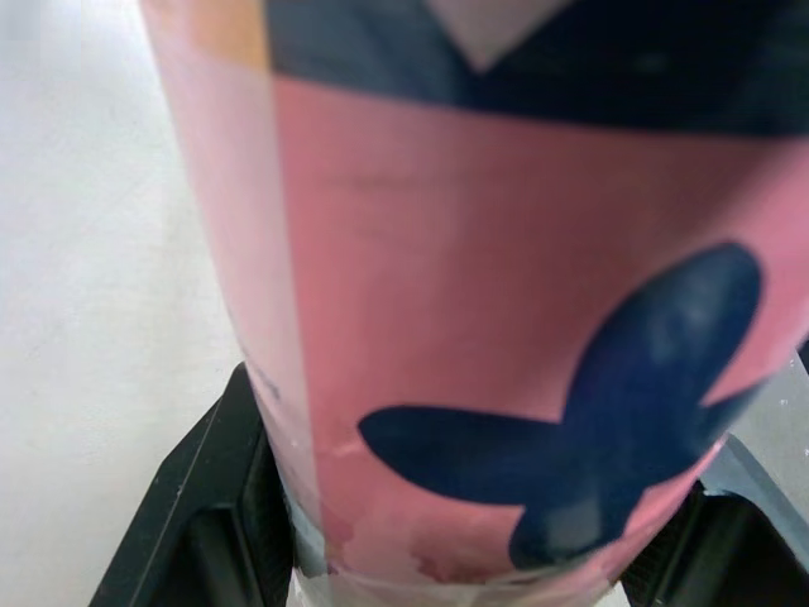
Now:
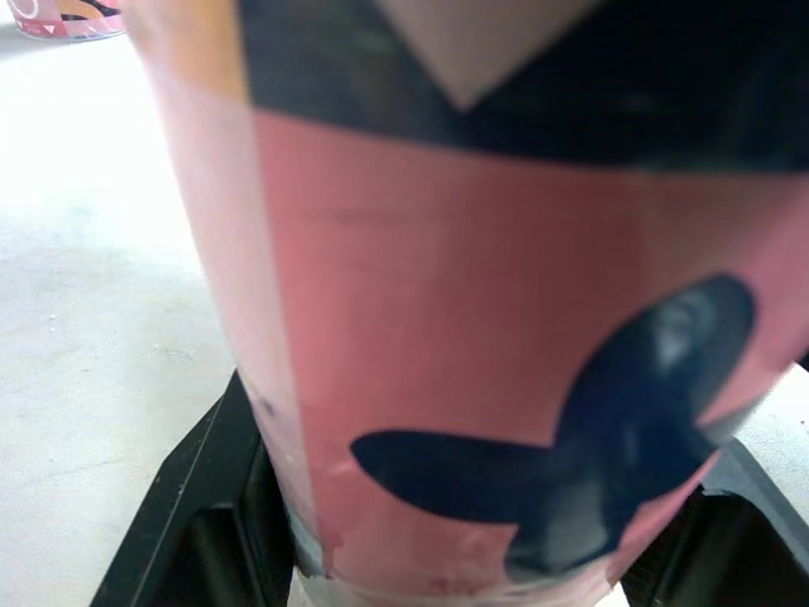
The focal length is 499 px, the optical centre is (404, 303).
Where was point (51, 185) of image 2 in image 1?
out of view
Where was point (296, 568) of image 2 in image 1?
on the gripper
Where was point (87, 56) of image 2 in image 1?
out of view
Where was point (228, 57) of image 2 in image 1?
moved
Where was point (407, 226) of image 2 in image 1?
moved
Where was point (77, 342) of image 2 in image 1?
out of view
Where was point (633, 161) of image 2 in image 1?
moved
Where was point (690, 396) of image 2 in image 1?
on the gripper
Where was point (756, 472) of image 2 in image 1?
on the gripper
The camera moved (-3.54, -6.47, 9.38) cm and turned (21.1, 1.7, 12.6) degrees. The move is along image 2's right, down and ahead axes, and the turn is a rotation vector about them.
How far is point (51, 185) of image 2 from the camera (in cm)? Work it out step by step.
Match in image 1: out of view, so can't triangulate
Depth ≈ 18.2 cm
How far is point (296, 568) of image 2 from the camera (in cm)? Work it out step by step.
Match in image 1: it moves with the camera, so can't triangulate
Depth ≈ 7.4 cm
